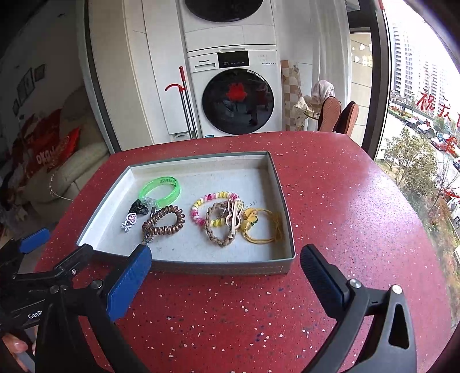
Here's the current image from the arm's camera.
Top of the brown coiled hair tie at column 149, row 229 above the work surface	28 mm
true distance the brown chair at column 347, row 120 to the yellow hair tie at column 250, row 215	869 mm
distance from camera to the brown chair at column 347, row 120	692 mm
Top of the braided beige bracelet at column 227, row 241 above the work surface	23 mm
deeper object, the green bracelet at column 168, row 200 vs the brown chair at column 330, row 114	The brown chair
